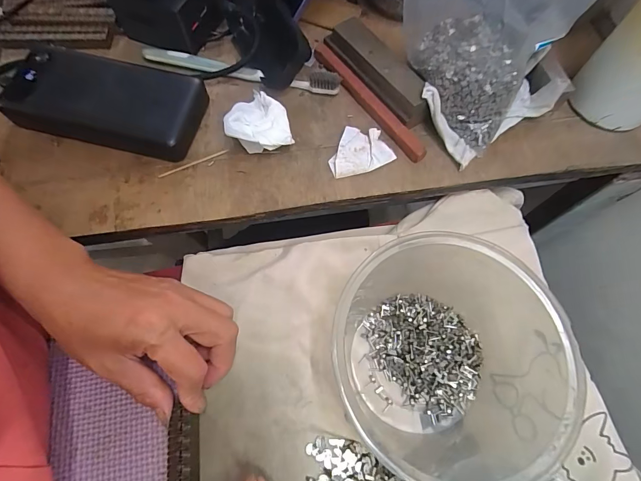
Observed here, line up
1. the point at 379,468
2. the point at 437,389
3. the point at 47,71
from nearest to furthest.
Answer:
the point at 379,468 < the point at 437,389 < the point at 47,71

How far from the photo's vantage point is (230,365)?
0.242 m

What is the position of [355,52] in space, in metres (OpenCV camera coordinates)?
(0.030, -0.162, 0.306)

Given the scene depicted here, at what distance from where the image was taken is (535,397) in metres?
0.266

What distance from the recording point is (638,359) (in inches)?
16.18

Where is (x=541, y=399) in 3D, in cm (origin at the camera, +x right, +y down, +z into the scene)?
(16.6, 11.9, 26.6)

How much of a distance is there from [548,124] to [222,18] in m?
0.317

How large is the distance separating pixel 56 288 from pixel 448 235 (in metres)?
0.246

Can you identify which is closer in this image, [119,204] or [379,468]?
[379,468]

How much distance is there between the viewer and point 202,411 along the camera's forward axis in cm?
24.2

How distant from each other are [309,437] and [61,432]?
17.0 centimetres

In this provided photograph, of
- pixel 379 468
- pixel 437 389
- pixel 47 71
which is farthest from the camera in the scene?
pixel 47 71

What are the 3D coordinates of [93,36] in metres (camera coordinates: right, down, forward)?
(-0.214, -0.192, 0.334)

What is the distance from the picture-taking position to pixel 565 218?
0.401 m

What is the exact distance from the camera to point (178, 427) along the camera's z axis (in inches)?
9.24

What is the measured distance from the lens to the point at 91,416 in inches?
9.72

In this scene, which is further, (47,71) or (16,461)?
(47,71)

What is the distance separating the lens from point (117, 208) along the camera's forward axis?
27.9cm

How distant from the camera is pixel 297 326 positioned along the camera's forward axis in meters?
0.269

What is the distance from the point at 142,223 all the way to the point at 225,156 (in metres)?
0.085

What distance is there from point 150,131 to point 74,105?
0.069 metres

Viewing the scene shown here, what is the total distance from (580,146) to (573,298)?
0.238m

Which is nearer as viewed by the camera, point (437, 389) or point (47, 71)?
point (437, 389)
